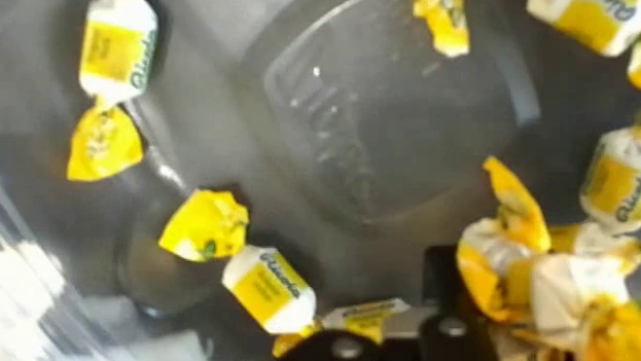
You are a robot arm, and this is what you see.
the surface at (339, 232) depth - 197 mm
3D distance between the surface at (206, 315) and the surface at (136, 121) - 56 mm
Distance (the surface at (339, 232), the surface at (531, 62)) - 64 mm
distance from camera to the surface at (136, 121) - 192 mm
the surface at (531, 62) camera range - 175 mm
